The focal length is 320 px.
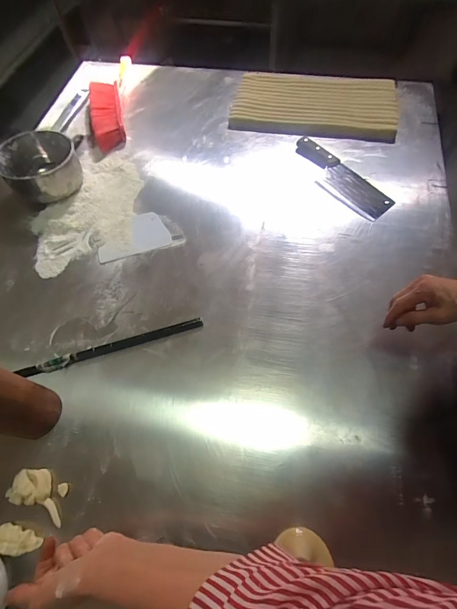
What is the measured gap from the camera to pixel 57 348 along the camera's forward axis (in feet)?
1.96

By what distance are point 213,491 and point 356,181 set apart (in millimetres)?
706

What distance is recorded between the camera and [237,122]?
0.89 m

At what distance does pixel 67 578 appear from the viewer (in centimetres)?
31.3

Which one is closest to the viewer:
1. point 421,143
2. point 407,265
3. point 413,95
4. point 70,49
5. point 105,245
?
point 407,265

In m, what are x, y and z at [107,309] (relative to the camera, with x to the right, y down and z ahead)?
(-0.232, 0.012, 0.630)

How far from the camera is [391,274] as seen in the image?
2.007ft

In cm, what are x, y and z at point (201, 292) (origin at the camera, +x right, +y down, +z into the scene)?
(-5.1, -2.2, 62.8)

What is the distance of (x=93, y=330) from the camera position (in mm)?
609

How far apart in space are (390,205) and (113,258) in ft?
2.03

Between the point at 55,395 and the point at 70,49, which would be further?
the point at 70,49

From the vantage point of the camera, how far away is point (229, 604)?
0.24 m

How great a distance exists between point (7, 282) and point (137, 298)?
28.2 centimetres

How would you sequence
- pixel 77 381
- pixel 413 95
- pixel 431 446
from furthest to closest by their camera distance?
pixel 413 95, pixel 77 381, pixel 431 446

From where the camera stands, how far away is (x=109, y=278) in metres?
0.66

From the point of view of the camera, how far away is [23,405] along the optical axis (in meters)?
0.45

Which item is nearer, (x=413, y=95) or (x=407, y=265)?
(x=407, y=265)

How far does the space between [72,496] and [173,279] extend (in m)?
0.40

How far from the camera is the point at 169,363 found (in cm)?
55.8

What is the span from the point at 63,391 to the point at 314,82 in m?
1.02

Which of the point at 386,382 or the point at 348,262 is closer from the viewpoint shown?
the point at 386,382

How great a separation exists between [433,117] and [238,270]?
0.71 meters

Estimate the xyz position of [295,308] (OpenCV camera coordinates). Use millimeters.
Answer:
(129, 10, 597)
